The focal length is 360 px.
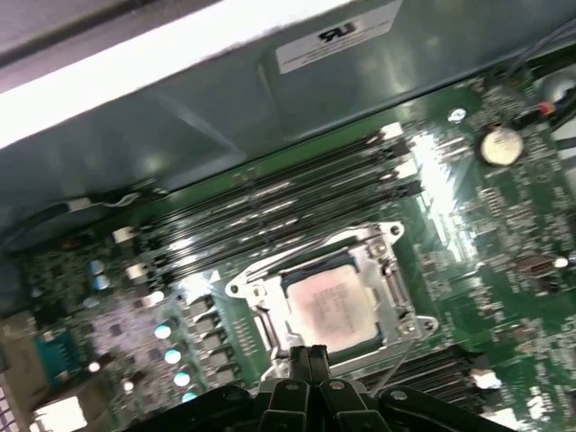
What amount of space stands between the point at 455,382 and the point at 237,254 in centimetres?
14.0

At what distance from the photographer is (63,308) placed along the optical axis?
208 millimetres

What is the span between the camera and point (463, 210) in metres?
0.195

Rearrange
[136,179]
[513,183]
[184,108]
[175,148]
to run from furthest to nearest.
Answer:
[513,183]
[136,179]
[175,148]
[184,108]

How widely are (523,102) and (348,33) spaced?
0.156 m

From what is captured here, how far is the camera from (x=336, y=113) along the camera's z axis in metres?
0.172

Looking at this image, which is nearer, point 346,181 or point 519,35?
point 519,35

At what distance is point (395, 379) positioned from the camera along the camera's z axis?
0.648 feet

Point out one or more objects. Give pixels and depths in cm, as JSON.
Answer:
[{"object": "cpu", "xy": [329, 305], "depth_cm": 19.3}]

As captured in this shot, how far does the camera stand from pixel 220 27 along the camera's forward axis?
48mm

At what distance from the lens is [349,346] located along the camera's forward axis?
19.5 centimetres

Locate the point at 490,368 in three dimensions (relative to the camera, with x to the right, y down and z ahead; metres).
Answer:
(0.115, 0.083, 0.198)

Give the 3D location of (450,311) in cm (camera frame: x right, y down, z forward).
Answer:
(9.1, 5.1, 19.8)

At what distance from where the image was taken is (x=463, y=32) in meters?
0.117

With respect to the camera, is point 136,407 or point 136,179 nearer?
point 136,179

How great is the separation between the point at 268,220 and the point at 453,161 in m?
0.106

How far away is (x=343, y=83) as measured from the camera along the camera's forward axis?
124mm

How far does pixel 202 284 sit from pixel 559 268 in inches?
7.81
